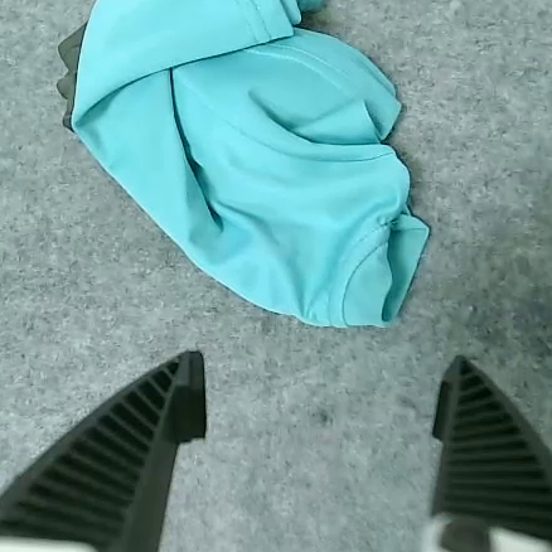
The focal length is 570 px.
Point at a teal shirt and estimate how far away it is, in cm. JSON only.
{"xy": [253, 146], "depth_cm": 27.3}
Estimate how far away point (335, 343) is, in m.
0.287
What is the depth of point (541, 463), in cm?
9.3
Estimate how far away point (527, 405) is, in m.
0.258
